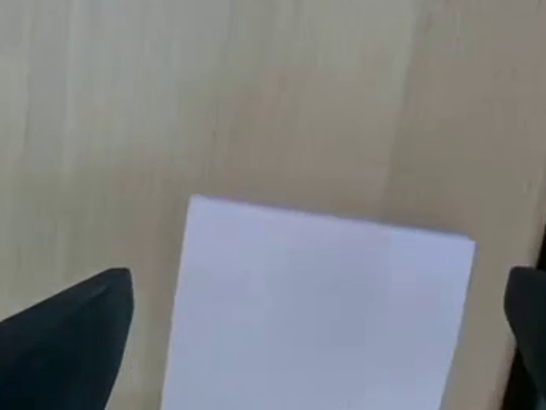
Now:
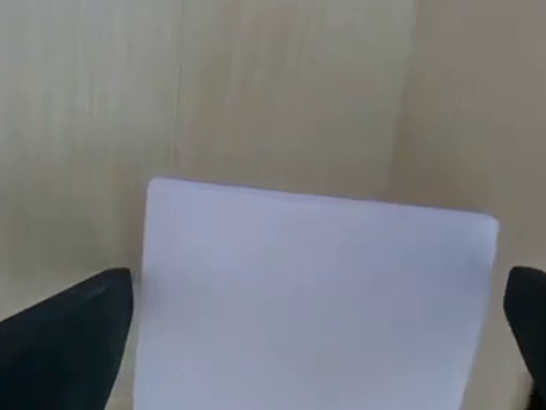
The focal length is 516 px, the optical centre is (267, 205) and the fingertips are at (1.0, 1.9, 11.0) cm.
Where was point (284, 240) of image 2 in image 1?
[299, 251]
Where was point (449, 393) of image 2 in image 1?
[431, 393]
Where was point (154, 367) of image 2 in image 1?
[183, 361]
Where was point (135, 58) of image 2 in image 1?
[182, 98]
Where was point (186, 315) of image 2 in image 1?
[214, 312]
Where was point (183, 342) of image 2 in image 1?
[210, 336]
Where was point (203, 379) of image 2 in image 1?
[225, 369]
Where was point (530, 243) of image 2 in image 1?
[501, 264]
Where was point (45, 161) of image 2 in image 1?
[103, 177]
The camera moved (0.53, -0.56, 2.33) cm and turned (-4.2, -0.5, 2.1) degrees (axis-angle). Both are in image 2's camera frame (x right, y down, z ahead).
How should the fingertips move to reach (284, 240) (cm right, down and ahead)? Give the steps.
Match in image 1: (299, 251)
Lens distortion: small
With the camera's turn undone = (299, 251) rotated by (4.2, 0.5, -2.1) degrees = (304, 212)
Disparity in y = 212 - 240 = -28 px
Pixels from centre = 212 - 205 = 7 px
Depth = (focal length * move down - pixels from centre * move ahead) / disparity = (516 * (-0.56) - 7 * 2.33) / (-28) = (-288.96 - 16.31) / (-28) = -305.27 / (-28) = 10.9 cm
Right of the camera = (x - centre x) * depth / focal length = (284 - 267) * 10.9 / 516 = 0.4 cm
Down from the camera = (y - centre y) * depth / focal length = (240 - 205) * 10.9 / 516 = 0.7 cm
From the fingertips = (right, down, depth) - fingertips = (0.4, 0.7, 10.9) - (1.0, 1.9, 11.0) = (-0.6, -1.2, -0.1) cm
Between the fingers? maybe
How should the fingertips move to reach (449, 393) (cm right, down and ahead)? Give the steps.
Match in image 1: (431, 393)
Lens distortion: small
With the camera's turn undone = (431, 393) rotated by (4.2, 0.5, -2.1) degrees = (438, 346)
Disparity in y = 346 - 393 = -47 px
Pixels from centre = 346 - 205 = 141 px
Depth = (focal length * move down - pixels from centre * move ahead) / disparity = (516 * (-0.56) - 141 * 2.33) / (-47) = (-288.96 - 328.53) / (-47) = -617.49 / (-47) = 13.1 cm
Right of the camera = (x - centre x) * depth / focal length = (449 - 267) * 13.1 / 516 = 4.6 cm
Down from the camera = (y - centre y) * depth / focal length = (393 - 205) * 13.1 / 516 = 4.8 cm
From the fingertips = (right, down, depth) - fingertips = (4.6, 4.8, 13.1) - (1.0, 1.9, 11.0) = (3.6, 2.9, 2.1) cm
Between the fingers? no
